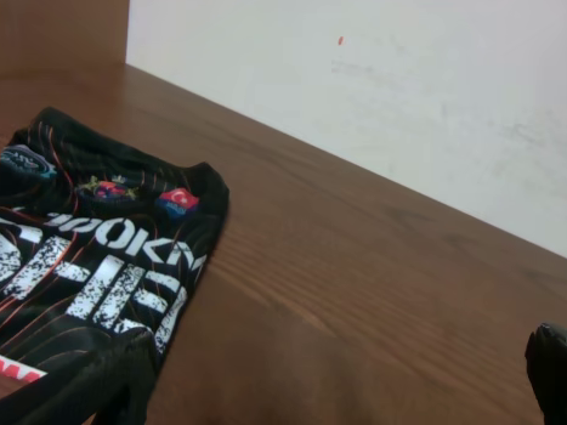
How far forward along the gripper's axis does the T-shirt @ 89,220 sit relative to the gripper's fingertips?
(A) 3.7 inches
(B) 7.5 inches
B
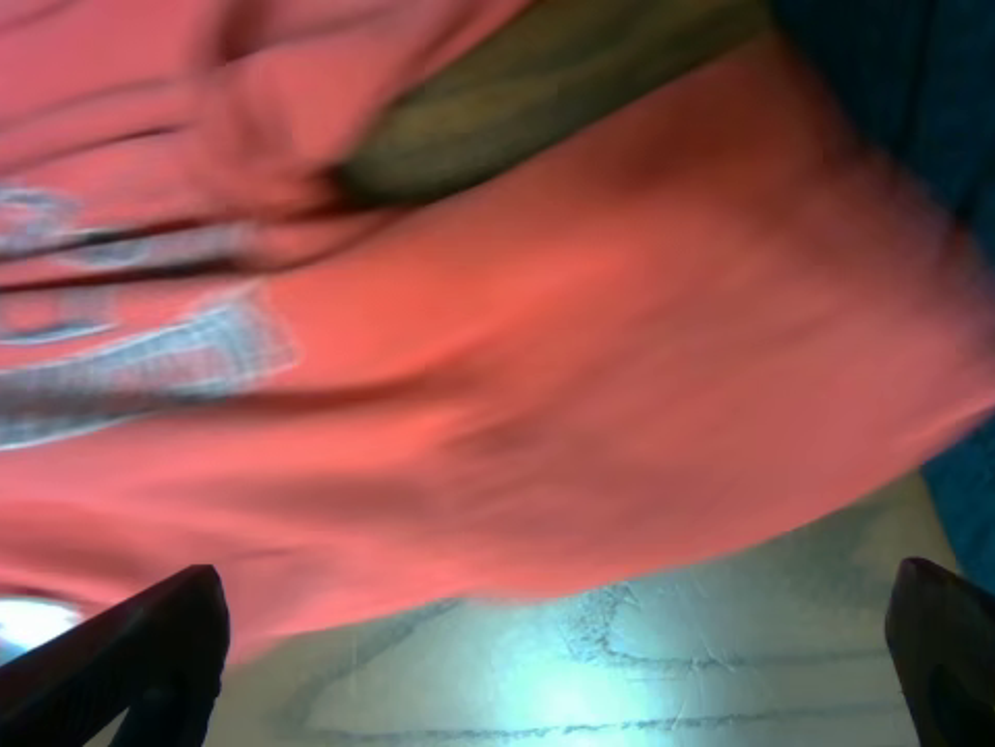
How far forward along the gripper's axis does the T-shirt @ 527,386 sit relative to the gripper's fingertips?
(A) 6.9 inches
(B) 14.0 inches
A
